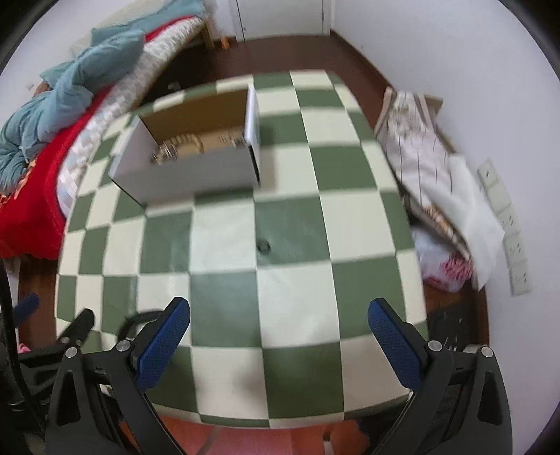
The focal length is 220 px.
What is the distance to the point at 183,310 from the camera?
96mm

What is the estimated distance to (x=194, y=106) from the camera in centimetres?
24.5

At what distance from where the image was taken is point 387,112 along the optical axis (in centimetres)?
55.6

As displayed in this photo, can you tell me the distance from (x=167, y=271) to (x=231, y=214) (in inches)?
4.01

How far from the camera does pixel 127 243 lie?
241 millimetres

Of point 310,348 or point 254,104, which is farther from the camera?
point 254,104

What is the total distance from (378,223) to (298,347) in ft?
0.520

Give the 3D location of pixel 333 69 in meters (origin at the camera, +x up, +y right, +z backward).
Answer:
(1.141, 0.373, -1.094)

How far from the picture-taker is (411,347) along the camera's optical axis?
6.3 centimetres

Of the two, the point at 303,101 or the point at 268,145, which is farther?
the point at 303,101

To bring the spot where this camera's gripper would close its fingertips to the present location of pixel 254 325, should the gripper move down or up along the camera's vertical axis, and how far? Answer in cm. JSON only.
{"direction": "down", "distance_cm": 5.0}

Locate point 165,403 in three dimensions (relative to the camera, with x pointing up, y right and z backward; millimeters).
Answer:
(-191, -130, -167)

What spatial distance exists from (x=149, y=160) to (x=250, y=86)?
18.7cm

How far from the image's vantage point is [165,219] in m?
0.248

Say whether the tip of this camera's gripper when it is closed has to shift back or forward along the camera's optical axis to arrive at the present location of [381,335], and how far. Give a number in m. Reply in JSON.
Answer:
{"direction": "back", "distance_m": 0.042}

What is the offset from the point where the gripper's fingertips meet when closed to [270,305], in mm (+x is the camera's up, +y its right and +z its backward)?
(-30, -10, -76)

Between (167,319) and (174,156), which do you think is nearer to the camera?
(167,319)

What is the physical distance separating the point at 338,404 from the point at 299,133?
0.339 meters

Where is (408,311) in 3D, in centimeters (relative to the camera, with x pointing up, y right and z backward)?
(-7.8, 13.8, -18.9)

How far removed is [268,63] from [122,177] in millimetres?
1510

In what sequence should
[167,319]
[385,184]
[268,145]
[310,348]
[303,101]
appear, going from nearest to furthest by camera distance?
[167,319], [310,348], [385,184], [268,145], [303,101]

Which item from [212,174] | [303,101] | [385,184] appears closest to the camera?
[212,174]

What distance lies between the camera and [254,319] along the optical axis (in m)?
0.201

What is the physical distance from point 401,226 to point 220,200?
21.7 cm

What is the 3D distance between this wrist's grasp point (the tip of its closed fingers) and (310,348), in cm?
9.6

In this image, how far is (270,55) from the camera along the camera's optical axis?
1220 millimetres

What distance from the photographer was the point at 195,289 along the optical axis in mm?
215
